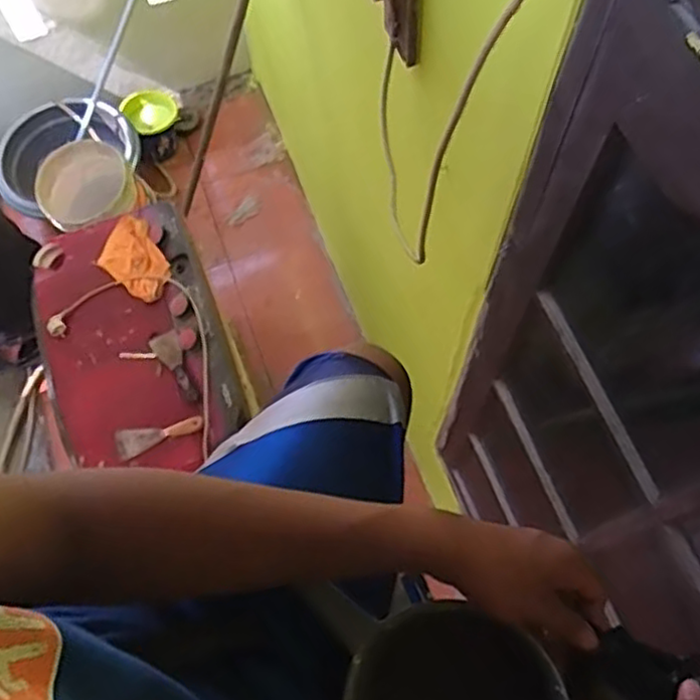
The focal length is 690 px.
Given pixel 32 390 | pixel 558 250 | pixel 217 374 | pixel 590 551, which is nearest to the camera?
pixel 558 250

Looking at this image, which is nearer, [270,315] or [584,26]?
[584,26]

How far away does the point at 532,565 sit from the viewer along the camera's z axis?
478mm

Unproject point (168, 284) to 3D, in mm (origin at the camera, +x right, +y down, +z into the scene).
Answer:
(-446, -162, 1691)

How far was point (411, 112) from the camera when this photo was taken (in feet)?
3.705

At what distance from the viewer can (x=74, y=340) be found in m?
1.656

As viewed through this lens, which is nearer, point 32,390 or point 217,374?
point 217,374

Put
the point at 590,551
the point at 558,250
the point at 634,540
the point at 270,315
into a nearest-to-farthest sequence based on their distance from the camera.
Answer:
the point at 558,250 → the point at 634,540 → the point at 590,551 → the point at 270,315

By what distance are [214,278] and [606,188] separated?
2264 millimetres

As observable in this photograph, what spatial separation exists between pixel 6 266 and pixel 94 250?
0.456 meters

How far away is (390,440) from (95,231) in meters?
1.341

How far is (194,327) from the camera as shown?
1618mm

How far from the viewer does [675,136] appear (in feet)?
1.847

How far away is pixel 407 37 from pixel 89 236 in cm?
108.5

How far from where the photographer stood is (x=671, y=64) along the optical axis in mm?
541

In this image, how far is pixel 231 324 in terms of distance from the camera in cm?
261.1

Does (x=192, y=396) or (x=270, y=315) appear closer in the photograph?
(x=192, y=396)

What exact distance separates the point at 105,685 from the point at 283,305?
8.159ft

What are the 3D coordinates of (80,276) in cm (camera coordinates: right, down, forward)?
(-68.7, -18.9, 175.6)

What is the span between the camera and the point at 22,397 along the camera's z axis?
7.863 ft

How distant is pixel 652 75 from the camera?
567 mm

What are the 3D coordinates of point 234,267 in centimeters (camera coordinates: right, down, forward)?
(-46.7, -33.7, 279.3)

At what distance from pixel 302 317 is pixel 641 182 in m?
2.169
